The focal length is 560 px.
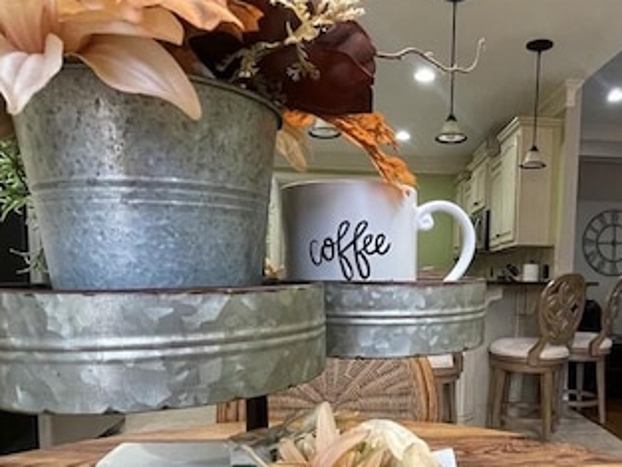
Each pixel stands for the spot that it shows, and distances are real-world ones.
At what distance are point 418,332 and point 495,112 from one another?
15.6 ft

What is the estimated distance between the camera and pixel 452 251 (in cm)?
667

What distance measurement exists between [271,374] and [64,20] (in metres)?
0.19

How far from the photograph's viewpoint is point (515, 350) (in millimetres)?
3098

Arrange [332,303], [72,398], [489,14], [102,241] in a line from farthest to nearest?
[489,14] → [332,303] → [102,241] → [72,398]

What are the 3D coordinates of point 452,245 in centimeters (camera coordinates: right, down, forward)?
(174, 16, 665)

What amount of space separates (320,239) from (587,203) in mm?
7616

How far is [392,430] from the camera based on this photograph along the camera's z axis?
0.28 m

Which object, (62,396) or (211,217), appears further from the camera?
(211,217)

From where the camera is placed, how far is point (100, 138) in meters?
0.33

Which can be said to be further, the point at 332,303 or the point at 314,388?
the point at 314,388

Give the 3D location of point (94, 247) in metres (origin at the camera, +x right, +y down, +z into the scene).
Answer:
(-0.12, 0.01, 0.34)

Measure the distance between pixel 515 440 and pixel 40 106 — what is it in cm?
92

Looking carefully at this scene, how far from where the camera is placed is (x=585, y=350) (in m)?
3.42

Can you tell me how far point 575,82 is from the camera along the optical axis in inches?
153

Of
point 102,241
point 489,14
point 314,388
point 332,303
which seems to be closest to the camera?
point 102,241

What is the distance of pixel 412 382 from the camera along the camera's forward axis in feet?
4.34

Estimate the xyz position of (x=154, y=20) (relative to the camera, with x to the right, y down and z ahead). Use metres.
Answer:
(-0.07, -0.09, 0.30)

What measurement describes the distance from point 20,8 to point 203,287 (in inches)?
5.8

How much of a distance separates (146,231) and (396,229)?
20cm

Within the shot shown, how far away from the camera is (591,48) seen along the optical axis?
3388 mm

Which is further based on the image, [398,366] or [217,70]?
[398,366]

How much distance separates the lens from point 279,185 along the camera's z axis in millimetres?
502
